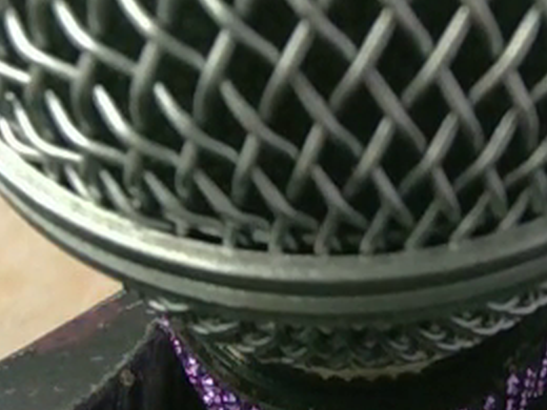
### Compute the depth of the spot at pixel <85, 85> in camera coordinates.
5.9 centimeters.

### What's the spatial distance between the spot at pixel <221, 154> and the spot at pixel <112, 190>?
0.9 centimeters.

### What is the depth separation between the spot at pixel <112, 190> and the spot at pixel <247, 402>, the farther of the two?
2.3 centimeters.

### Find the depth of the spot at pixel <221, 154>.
5.8 centimeters.

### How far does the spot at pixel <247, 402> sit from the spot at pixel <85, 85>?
3.8 centimeters.

